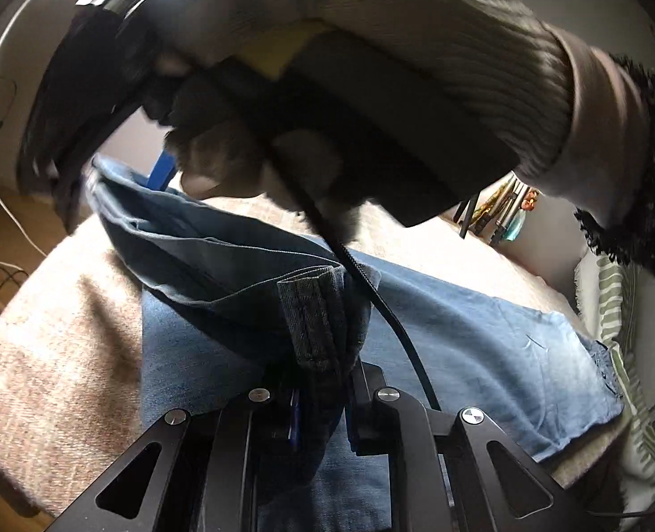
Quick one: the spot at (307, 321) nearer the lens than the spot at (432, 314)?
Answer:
Yes.
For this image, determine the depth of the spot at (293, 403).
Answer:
That's 7.4 centimeters.
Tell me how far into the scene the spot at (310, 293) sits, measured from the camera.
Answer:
The spot at (310, 293) sits about 8.8 centimeters away.
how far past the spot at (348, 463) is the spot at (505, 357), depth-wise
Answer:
12.0 centimeters more distance.
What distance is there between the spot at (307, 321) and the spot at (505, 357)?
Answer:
Somewhere around 24.4 centimeters.
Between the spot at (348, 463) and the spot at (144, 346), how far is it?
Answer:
Straight line: 11.5 centimeters.
